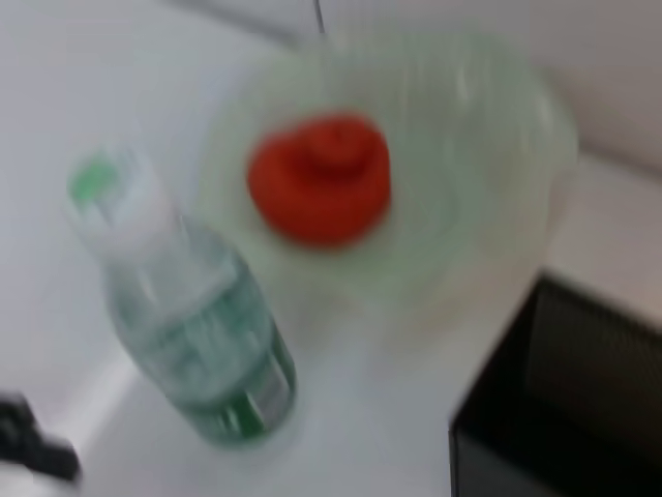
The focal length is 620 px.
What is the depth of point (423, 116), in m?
0.43
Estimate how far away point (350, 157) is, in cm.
36.6
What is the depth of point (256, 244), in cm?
37.9
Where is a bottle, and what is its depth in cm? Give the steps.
Location: (187, 322)
Edges: (116, 330), (243, 260)
Apparent size = √((243 − 116)² + (330 − 260)²) = 145 px
True size ≈ 5.6 cm
Distance from the camera = focal length × true size ÷ apparent size = 620 × 5.6 ÷ 145 = 23.9 cm
